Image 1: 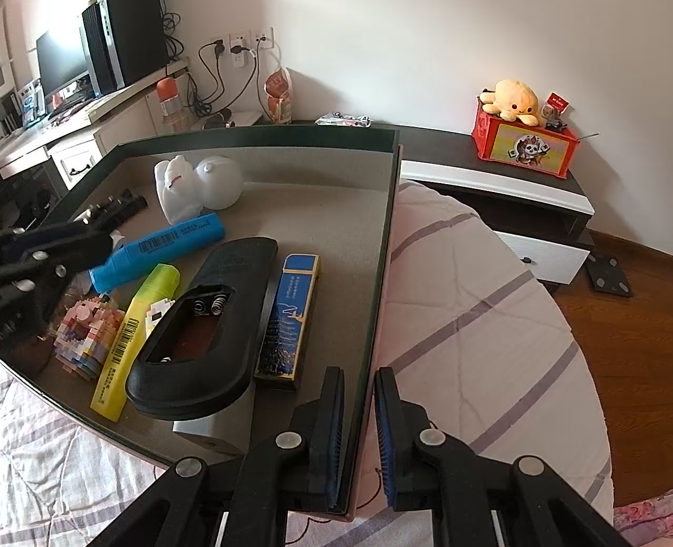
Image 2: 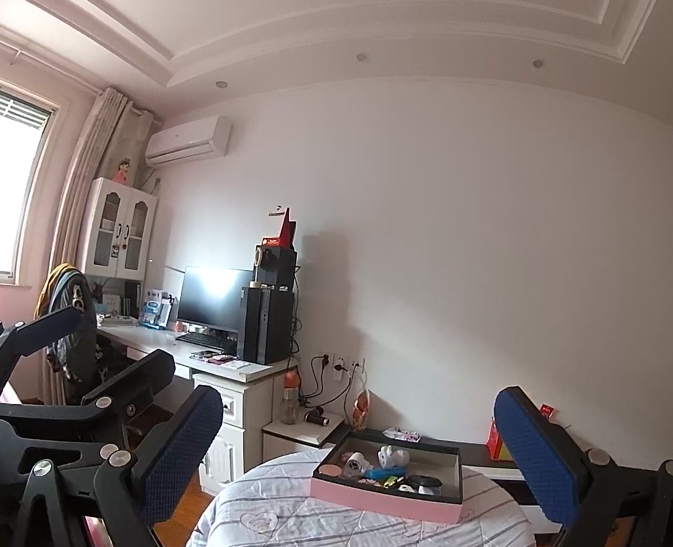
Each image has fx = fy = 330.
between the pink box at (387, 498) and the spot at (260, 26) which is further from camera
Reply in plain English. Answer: As for the pink box at (387, 498) and the spot at (260, 26), the farther away is the spot at (260, 26).
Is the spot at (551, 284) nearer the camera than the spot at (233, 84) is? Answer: yes
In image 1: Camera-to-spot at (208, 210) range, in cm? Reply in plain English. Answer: The spot at (208, 210) appears at a camera distance of 24 centimetres.
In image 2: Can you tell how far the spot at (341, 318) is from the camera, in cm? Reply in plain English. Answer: Measured from the camera, the spot at (341, 318) is 176 centimetres away.
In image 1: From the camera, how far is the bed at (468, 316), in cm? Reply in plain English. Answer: The picture puts the bed at (468, 316) at a depth of 18 centimetres.
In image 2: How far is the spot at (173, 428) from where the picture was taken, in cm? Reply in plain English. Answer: Relative to the camera, the spot at (173, 428) sits at a depth of 8 centimetres.
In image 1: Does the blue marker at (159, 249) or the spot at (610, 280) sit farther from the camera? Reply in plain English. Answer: From the camera's viewpoint, the farther of the blue marker at (159, 249) and the spot at (610, 280) is the spot at (610, 280).
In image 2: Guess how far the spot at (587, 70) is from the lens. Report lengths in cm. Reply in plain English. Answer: The picture puts the spot at (587, 70) at a depth of 122 centimetres.
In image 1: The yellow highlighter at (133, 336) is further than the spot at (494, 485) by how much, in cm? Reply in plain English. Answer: Relative to the camera, the yellow highlighter at (133, 336) is deeper than the spot at (494, 485) by 10 centimetres.
